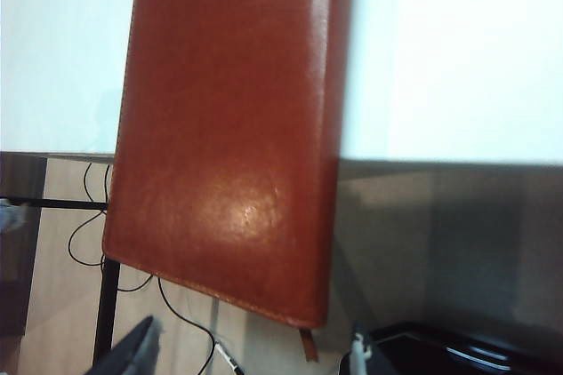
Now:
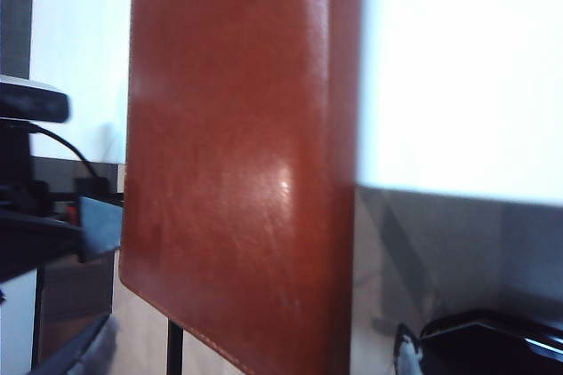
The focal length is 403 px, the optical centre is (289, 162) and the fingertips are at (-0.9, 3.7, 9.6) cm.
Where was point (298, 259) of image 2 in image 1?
[295, 207]
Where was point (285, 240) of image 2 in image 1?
[286, 195]
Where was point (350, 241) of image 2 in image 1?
[335, 198]
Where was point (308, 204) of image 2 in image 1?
[306, 167]
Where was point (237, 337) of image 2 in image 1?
[236, 280]
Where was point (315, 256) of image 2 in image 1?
[310, 206]
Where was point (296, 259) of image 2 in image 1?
[294, 207]
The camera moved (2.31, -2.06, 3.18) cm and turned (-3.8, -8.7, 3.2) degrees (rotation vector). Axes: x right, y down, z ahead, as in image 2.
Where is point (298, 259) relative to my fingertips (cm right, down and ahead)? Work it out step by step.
Same point in image 1: (295, 207)
Lens distortion: small
Corrected for the turn = (295, 207) rotated by (3.8, 8.7, -3.2) degrees = (358, 178)
Disparity in y = 178 - 259 = -81 px
Pixels from centre = 178 - 162 = 16 px
Depth = (focal length × move down - pixels from centre × move ahead) / disparity = (403 × (-2.06) - 16 × 3.18) / (-81) = (-830.18 - 50.88) / (-81) = -881.06 / (-81) = 10.9 cm
Right of the camera = (x - centre x) × depth / focal length = (298 - 289) × 10.9 / 403 = 0.2 cm
Down from the camera = (y - centre y) × depth / focal length = (259 - 162) × 10.9 / 403 = 2.6 cm
From the fingertips = (right, down, depth) - fingertips = (0.2, 2.6, 10.9) - (-0.9, 3.7, 9.6) = (1.1, -1.1, 1.3) cm
Would the fingertips close on that exact spot? no
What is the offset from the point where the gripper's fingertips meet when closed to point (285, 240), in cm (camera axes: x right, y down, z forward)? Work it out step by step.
Same point in image 1: (286, 195)
Lens distortion: small
Corrected for the turn = (286, 195) rotated by (3.8, 8.7, -3.2) degrees = (349, 167)
Disparity in y = 167 - 240 = -73 px
Pixels from centre = 167 - 162 = 5 px
Depth = (focal length × move down - pixels from centre × move ahead) / disparity = (403 × (-2.06) - 5 × 3.18) / (-73) = (-830.18 - 15.9) / (-73) = -846.08 / (-73) = 11.6 cm
Right of the camera = (x - centre x) × depth / focal length = (285 - 289) × 11.6 / 403 = -0.1 cm
Down from the camera = (y - centre y) × depth / focal length = (240 - 162) × 11.6 / 403 = 2.2 cm
From the fingertips = (right, down, depth) - fingertips = (-0.1, 2.2, 11.6) - (-0.9, 3.7, 9.6) = (0.8, -1.5, 2.0) cm
Would the fingertips close on that exact spot? no
